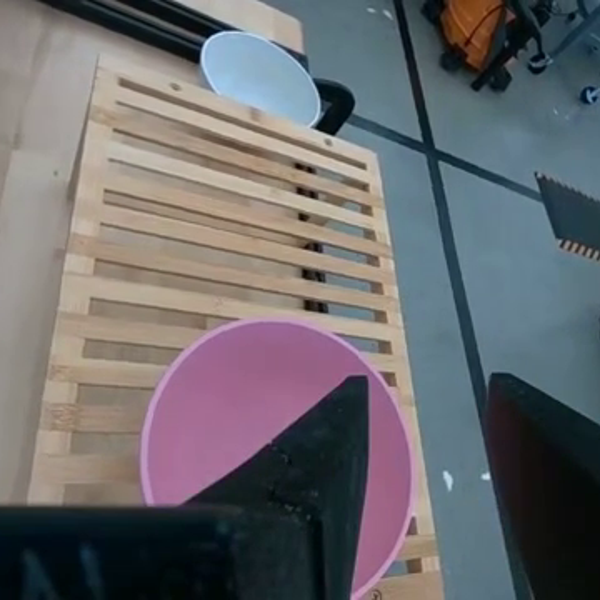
Input: Which direction along the image's vertical axis must the gripper shift to point at the pink bowl seen at <255, 424>?
Output: down
Input: You're trying to reach the pink bowl seen at <255, 424>. Move left or right?
Output: left
Input: What's the z-distance of the pink bowl seen at <255, 424> from the camera?
Output: 0.306 m
